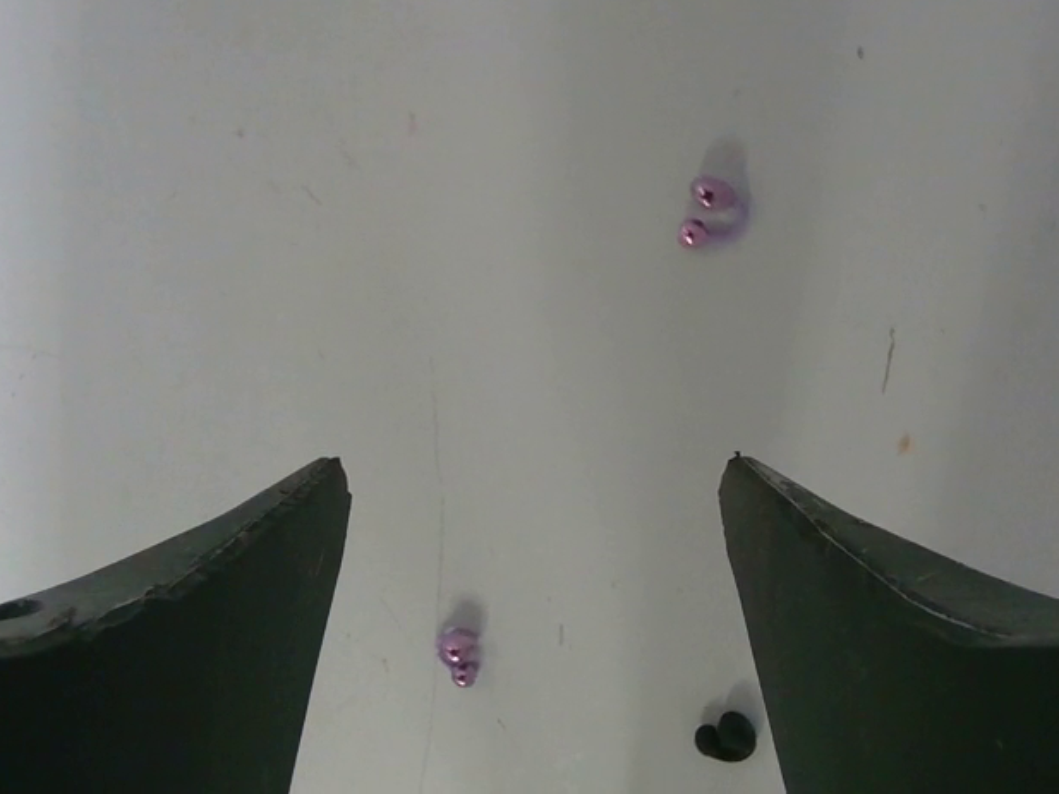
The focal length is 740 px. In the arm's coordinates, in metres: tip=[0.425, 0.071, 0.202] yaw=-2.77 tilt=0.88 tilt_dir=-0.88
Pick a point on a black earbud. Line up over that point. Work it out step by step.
Black earbud: pixel (730, 738)
Spot straight below the gripper: (688, 397)
Error right in the picture ≈ 0.020 m
Error up in the picture ≈ -0.154 m
Picture right, in the arm's axes = (cos(yaw), sin(yaw)) = (cos(-2.77), sin(-2.77)) = (-0.932, -0.363)
Picture up, in the arm's axes = (-sin(yaw), cos(yaw)) = (0.363, -0.932)
Move = error right · picture right + error up · picture up = 0.020 · (-0.932, -0.363) + (-0.154) · (0.363, -0.932) = (-0.075, 0.136) m
Target = tip + move = (0.425, 0.071) + (-0.075, 0.136) = (0.350, 0.207) m
Length of the move = √((-0.075)² + 0.136²) = 0.155 m
Lined up before moving (within 0.02 m)? 0.155 ≥ 0.02, so no
